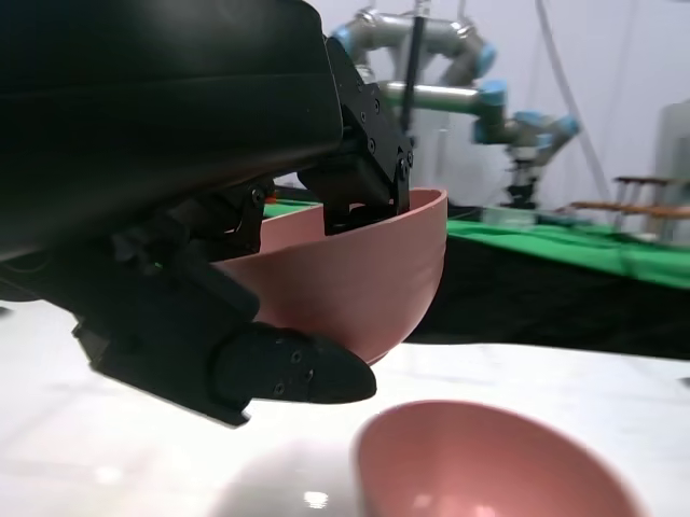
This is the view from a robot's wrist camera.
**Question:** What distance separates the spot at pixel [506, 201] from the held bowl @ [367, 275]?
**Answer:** I'd say 137.1cm.

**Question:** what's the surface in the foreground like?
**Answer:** Shiny white tabletop

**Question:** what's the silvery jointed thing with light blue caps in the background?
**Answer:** It's a robot arm.

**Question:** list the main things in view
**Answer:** Black gripper, two pink bowls, robot arm, green cloth, white table

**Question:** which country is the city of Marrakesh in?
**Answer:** Marrakesh is in Morocco.

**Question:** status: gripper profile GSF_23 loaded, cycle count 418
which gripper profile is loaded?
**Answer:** The loaded gripper profile is GSF_23.

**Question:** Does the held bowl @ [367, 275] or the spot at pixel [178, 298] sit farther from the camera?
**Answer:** It's the held bowl @ [367, 275].

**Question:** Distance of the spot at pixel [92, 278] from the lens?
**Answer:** The camera is 7.7cm from the spot at pixel [92, 278].

